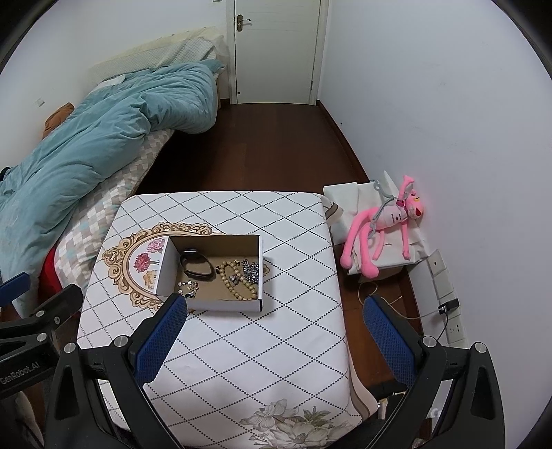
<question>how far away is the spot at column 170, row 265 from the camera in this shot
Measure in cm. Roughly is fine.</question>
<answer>36</answer>
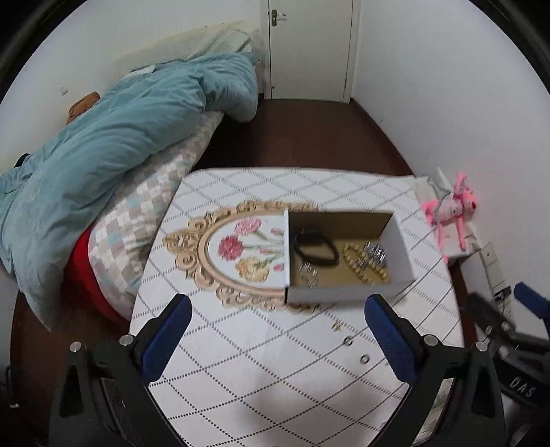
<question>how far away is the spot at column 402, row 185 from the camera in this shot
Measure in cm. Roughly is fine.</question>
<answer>44</answer>
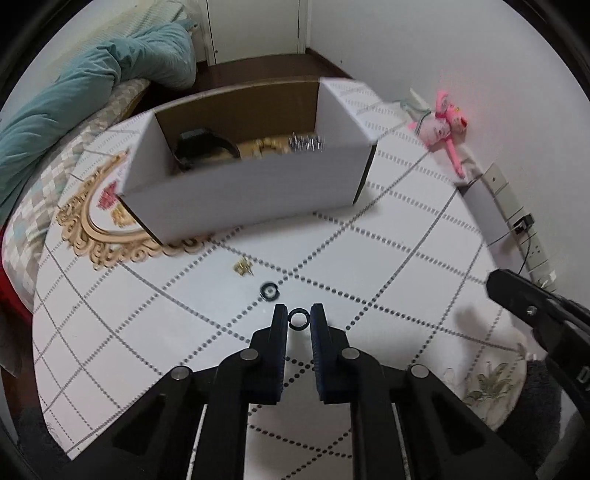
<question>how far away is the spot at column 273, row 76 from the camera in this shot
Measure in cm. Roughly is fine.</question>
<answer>124</answer>
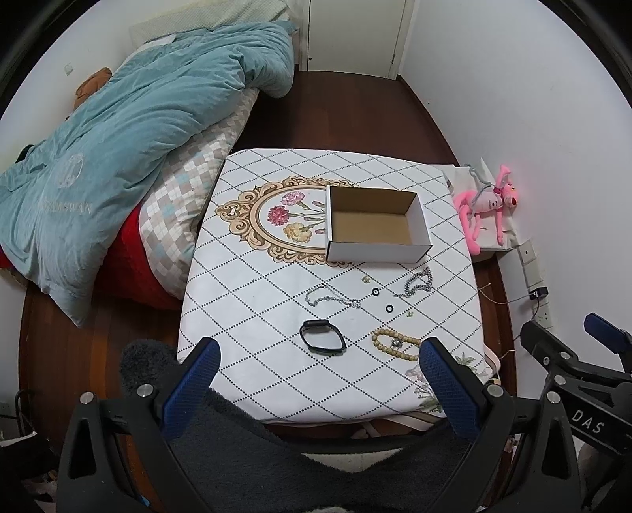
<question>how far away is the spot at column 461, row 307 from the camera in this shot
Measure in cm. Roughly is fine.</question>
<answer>41</answer>
